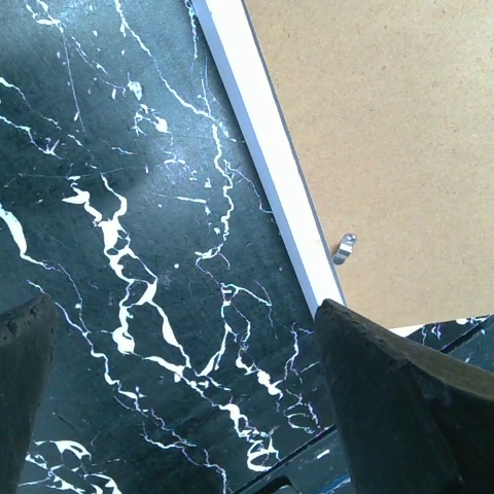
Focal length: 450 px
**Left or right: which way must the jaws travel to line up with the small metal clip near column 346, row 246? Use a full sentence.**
With respect to the fingers, the small metal clip near column 346, row 246 is located on the right.

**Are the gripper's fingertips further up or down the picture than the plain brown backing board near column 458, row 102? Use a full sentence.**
The gripper's fingertips are further down in the picture.

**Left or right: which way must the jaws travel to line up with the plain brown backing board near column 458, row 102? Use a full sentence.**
With respect to the fingers, the plain brown backing board near column 458, row 102 is located on the right.

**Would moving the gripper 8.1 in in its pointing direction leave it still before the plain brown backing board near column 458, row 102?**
No

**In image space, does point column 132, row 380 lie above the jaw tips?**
No.

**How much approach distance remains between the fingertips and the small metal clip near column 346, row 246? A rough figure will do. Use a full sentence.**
Depth-wise, along the approach, the small metal clip near column 346, row 246 lies in front of the fingers by 10 cm.

